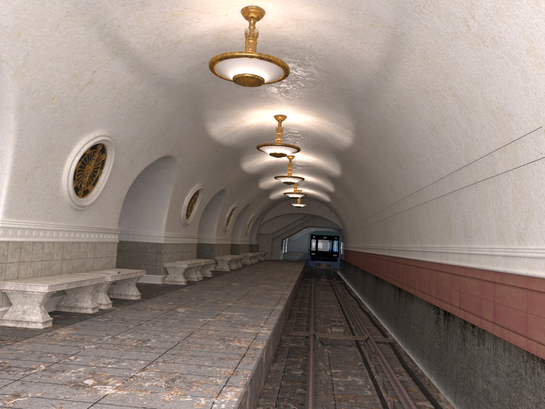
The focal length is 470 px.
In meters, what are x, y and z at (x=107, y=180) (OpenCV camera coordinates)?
(-2.69, -0.39, 7.69)

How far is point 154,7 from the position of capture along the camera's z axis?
547 cm

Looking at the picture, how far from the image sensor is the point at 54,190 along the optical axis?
646 cm

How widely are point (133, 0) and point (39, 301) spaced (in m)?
3.59

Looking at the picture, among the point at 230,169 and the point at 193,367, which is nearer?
the point at 193,367

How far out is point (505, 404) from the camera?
4909 mm

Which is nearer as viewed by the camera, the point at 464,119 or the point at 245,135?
the point at 464,119

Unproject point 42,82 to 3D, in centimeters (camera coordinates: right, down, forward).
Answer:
(-260, -137, 533)

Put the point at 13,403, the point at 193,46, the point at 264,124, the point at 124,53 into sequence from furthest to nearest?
the point at 264,124
the point at 193,46
the point at 124,53
the point at 13,403

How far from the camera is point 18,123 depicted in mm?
5353

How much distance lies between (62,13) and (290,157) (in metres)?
11.0

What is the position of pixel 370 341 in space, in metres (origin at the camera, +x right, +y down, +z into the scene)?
(2.15, 3.01, 10.38)

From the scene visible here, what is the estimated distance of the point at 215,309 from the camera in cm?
772

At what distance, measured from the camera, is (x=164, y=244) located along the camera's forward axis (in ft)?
37.8

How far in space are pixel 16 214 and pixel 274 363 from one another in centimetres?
497

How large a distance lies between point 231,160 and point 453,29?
9.85 meters

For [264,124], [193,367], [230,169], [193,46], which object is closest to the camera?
[193,367]

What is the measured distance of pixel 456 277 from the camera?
644 cm

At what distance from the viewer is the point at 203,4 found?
5.68 meters

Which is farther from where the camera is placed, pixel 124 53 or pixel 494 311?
pixel 124 53

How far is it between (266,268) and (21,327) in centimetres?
1535

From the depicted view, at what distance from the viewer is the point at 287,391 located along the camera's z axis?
273 inches

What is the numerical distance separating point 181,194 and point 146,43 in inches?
246
